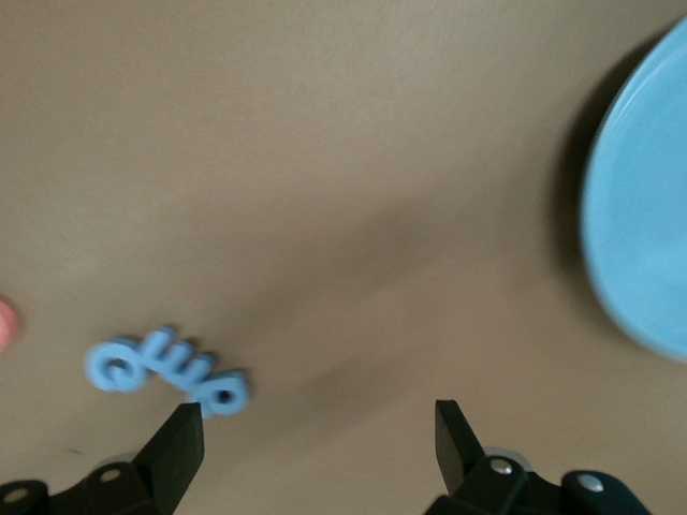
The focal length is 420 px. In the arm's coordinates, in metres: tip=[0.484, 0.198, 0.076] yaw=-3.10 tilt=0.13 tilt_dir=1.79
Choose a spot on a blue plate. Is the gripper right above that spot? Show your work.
Blue plate: at (636, 181)
Where the gripper would land: (322, 326)
Gap right in the picture ≈ 0.173 m
Gap up in the picture ≈ 0.083 m
Picture right, in the arm's axes = (cos(yaw), sin(yaw)) = (cos(-3.10), sin(-3.10)) = (-0.999, -0.042)
Picture up, in the arm's axes = (-sin(yaw), cos(yaw)) = (0.042, -0.999)
Move = gap right · picture right + gap up · picture up = 0.173 · (-0.999, -0.042) + 0.083 · (0.042, -0.999) = (-0.169, -0.090) m
Goal = tip + move = (0.484, 0.198) + (-0.169, -0.090) = (0.315, 0.108) m
Length of the move = √((-0.169)² + (-0.090)²) = 0.191 m
Lined up (within 0.02 m)? 0.191 ≥ 0.02, so no
